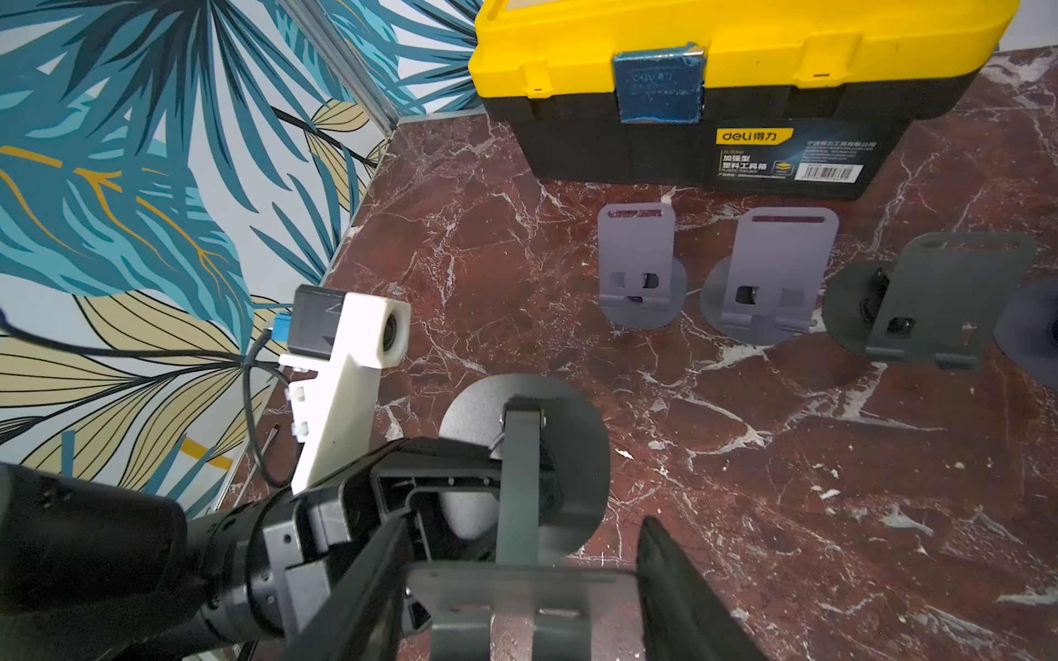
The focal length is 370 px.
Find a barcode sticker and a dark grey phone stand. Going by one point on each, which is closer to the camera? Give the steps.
Barcode sticker: at (835, 173), depth ≈ 30.8 cm
Dark grey phone stand: at (916, 308), depth ≈ 24.2 cm
Comparison: 24.2 < 30.8
Answer: dark grey phone stand
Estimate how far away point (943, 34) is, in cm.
20.2
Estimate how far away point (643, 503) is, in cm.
30.6
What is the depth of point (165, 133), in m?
0.434
